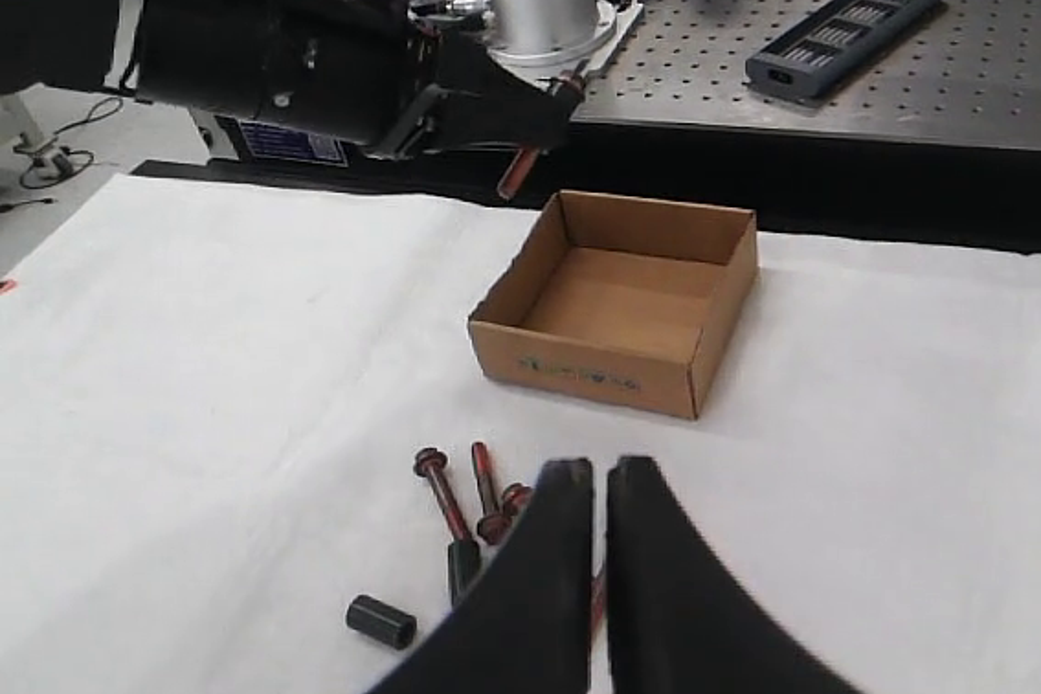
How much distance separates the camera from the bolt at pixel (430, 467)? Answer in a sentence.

The bolt at pixel (430, 467) lies at roughly 52.9 cm from the camera.

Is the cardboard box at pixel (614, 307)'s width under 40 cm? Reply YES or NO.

YES

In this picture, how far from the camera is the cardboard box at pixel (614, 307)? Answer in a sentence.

Relative to the camera, the cardboard box at pixel (614, 307) sits at a depth of 62.0 cm.

